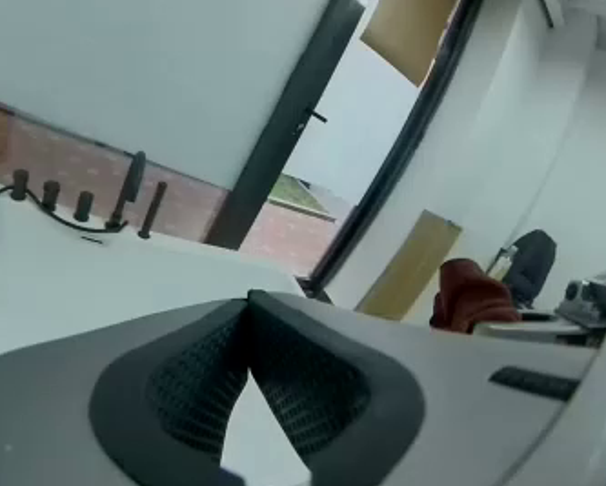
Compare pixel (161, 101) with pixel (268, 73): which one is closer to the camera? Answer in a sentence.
Of pixel (161, 101) and pixel (268, 73), the one in front from the camera's view is pixel (161, 101).
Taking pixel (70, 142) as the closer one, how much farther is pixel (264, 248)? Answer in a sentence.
Along the optical axis, pixel (264, 248) is offset behind pixel (70, 142) by 39 inches.
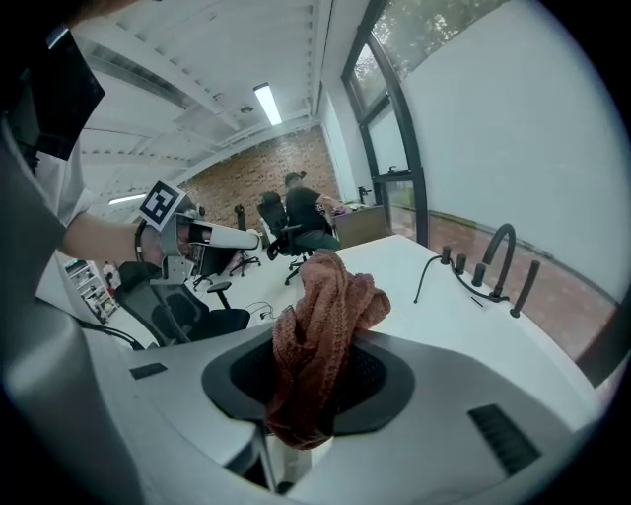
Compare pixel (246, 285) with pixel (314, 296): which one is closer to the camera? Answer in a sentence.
Of pixel (246, 285) and pixel (314, 296), the one in front from the camera's view is pixel (314, 296).
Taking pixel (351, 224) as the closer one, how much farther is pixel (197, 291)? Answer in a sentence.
Along the optical axis, pixel (197, 291) is offset behind pixel (351, 224) by 32 inches.
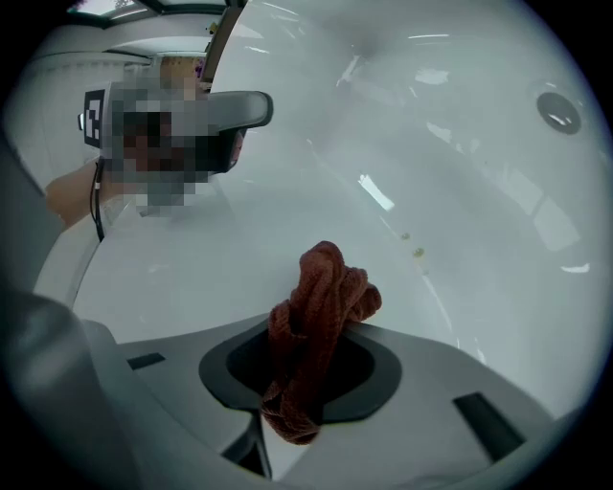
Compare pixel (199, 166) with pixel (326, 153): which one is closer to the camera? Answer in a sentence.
Of pixel (199, 166) and pixel (326, 153), the one in front from the camera's view is pixel (199, 166).
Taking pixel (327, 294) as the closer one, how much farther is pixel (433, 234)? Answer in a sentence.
Along the optical axis, pixel (433, 234) is offset behind pixel (327, 294) by 4 inches.
